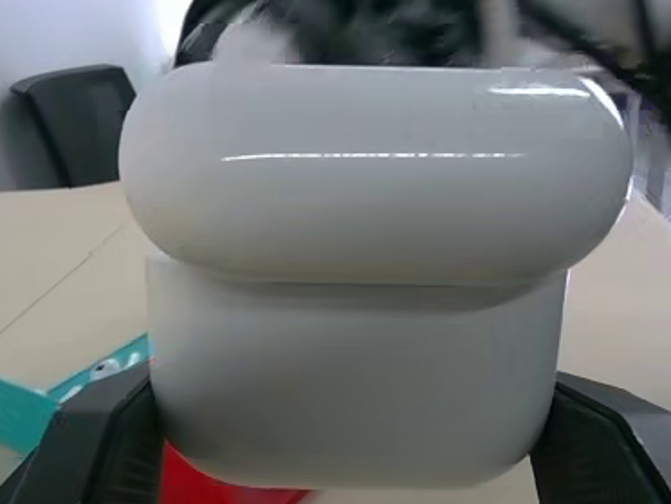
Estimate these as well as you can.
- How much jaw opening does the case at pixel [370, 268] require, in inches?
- 1.9 in, roughly.
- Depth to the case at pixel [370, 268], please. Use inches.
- Roughly 2.9 in.
